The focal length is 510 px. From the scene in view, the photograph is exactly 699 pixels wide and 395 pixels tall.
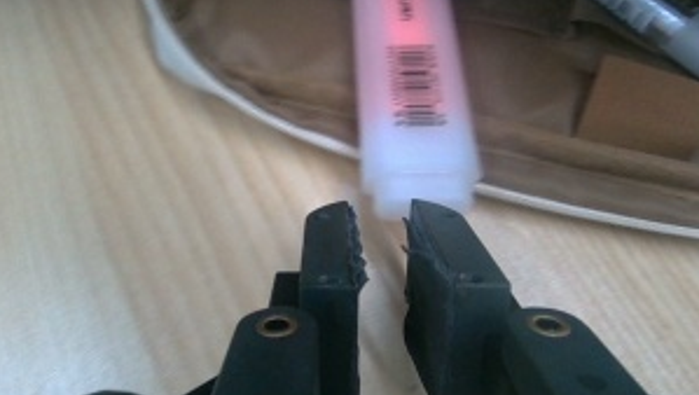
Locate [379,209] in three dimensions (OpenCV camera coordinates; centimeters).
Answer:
(0.6, 0.2, 10.4)

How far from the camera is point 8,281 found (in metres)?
0.12

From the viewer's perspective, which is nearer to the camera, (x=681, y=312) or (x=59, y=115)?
(x=681, y=312)

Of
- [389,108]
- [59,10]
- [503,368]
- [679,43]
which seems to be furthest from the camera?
[59,10]

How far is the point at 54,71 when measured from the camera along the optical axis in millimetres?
156

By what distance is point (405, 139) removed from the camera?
10.3 cm

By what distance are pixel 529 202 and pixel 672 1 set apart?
0.06 meters

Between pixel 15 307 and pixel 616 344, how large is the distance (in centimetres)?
14.3

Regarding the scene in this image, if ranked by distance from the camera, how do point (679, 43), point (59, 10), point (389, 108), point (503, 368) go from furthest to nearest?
1. point (59, 10)
2. point (679, 43)
3. point (389, 108)
4. point (503, 368)

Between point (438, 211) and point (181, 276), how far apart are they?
6.8cm

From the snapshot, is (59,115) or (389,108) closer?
(389,108)

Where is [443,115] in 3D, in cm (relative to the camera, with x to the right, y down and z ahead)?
(1.9, -1.7, 10.6)

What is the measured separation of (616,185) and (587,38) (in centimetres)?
4.2

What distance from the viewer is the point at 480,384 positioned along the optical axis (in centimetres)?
7.4

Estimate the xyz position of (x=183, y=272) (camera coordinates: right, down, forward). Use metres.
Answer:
(-0.041, 0.019, 0.125)

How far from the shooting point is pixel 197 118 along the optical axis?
0.14 meters

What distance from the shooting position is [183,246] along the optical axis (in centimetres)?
12.8

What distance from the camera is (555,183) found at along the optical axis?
12.8 cm

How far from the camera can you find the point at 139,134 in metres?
0.14

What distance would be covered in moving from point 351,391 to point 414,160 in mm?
46

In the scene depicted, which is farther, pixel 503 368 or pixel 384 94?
pixel 384 94

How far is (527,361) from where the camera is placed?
63 mm

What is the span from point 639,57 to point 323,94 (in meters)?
0.08
